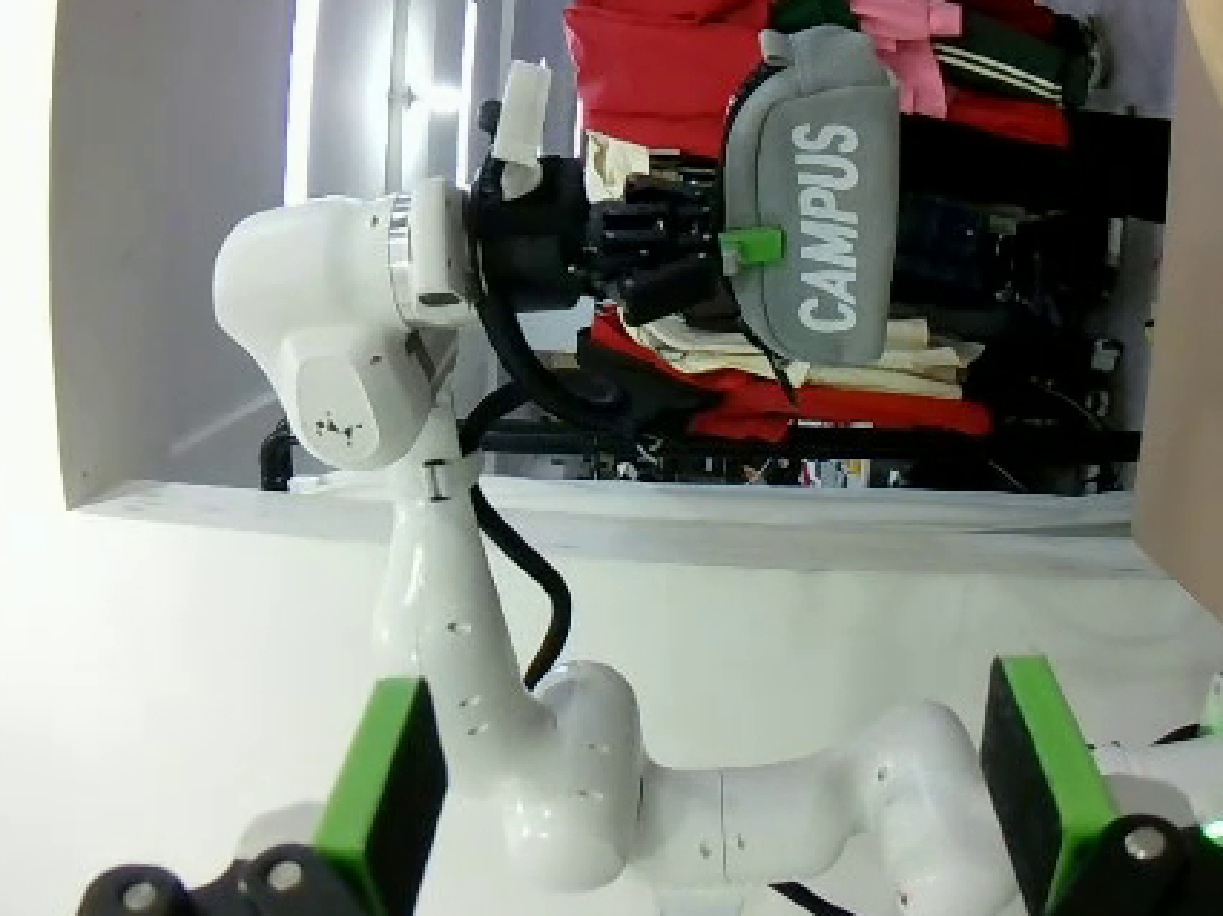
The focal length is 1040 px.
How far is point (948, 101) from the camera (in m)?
1.778
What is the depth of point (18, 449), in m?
1.793
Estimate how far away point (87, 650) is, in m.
1.872
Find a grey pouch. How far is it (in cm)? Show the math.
Location: (813, 122)
Opposite edges: (724, 195), (897, 195)
Apparent size = 897 - 724 = 173 px
True size: about 9.9 cm
Depth = focal length * true size / apparent size = 1040 * 9.9 / 173 = 59.5 cm
